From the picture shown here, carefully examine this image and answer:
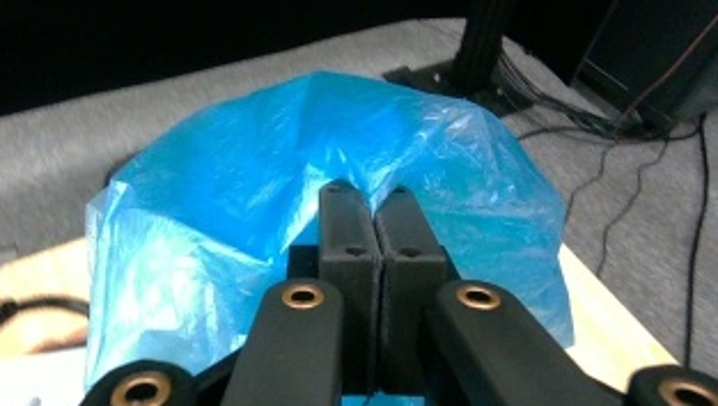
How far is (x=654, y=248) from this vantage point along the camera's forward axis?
1.299 m

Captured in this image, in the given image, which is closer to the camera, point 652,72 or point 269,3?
point 269,3

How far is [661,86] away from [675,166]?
0.239 metres

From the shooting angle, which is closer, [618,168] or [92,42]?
[92,42]

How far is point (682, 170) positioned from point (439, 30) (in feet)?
2.649

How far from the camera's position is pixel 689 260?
1.285 m

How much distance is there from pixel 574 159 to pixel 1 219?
5.030 ft

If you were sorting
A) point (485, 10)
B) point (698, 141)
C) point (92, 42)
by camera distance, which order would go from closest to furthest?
point (92, 42)
point (485, 10)
point (698, 141)

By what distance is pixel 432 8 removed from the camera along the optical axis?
61.12 inches

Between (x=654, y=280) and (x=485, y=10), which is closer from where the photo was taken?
(x=654, y=280)

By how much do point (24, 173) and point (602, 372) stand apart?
136.7cm

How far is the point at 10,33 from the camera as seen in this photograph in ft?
3.219

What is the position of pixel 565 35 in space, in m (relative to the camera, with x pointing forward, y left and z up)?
(1.450, -0.575, 0.471)

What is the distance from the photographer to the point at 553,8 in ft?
4.630

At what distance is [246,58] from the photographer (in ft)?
4.414

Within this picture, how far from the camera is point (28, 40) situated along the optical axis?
101.2 cm

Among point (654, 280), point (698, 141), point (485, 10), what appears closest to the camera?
point (654, 280)

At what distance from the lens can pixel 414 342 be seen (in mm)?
81

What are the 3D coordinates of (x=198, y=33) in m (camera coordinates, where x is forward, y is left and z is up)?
(1.213, 0.404, 0.427)

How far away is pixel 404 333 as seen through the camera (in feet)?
0.265

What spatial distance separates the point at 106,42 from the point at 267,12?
1.324 ft

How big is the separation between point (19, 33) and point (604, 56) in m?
1.499

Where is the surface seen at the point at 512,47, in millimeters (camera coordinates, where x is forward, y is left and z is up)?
(1697, -504, 518)
